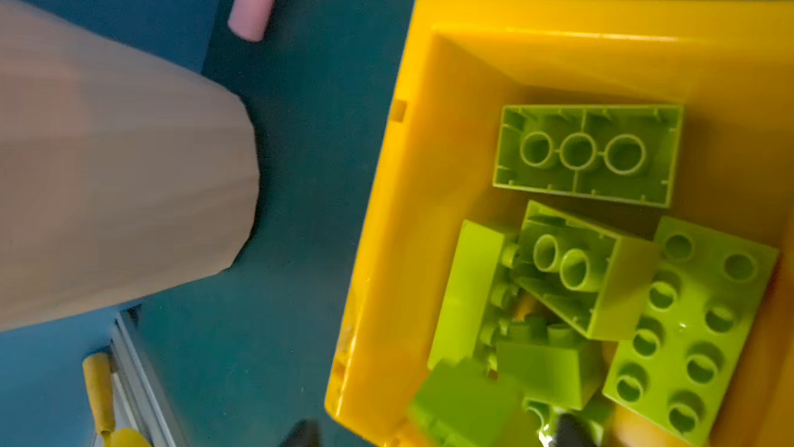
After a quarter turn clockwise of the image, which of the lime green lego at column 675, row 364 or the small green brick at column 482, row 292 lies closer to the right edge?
The small green brick
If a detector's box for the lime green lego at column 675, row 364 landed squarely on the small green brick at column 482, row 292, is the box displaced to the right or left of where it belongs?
Left
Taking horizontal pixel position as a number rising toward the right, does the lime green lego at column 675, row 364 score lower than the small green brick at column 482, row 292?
No
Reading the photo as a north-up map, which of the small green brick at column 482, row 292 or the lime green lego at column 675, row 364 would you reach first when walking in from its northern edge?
The small green brick
